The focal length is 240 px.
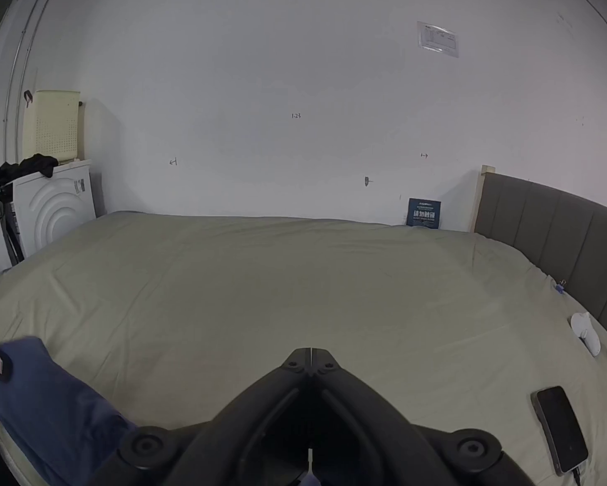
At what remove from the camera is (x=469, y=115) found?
0.866 m

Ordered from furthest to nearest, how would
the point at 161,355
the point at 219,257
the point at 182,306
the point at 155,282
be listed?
the point at 219,257
the point at 155,282
the point at 182,306
the point at 161,355

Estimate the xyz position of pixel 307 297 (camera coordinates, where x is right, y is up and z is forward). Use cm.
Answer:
(0.8, -11.2, 48.1)

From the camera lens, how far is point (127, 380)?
0.812 ft

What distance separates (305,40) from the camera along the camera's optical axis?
2.726ft

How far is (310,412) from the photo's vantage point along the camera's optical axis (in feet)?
0.263

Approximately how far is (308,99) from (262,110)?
8.54 inches

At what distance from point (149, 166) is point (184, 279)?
0.969 m

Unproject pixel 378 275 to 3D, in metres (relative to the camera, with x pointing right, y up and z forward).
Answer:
(0.189, -0.082, 0.571)

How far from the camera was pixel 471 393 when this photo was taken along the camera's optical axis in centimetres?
24.3

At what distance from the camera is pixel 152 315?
388 millimetres

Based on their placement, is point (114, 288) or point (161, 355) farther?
point (114, 288)

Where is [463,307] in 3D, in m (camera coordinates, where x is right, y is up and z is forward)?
(0.348, -0.140, 0.427)

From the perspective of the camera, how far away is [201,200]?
3.764 ft

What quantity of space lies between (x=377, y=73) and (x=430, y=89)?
26.4cm

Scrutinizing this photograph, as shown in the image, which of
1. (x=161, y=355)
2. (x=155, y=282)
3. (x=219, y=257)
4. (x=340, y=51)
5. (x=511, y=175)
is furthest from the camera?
(x=511, y=175)

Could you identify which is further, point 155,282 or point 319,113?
point 319,113

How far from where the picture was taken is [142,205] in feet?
3.892

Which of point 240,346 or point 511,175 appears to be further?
point 511,175

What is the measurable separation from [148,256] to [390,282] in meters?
0.688

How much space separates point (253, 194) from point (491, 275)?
1029mm

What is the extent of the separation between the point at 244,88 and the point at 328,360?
1.177 meters

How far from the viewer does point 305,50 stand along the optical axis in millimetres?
851
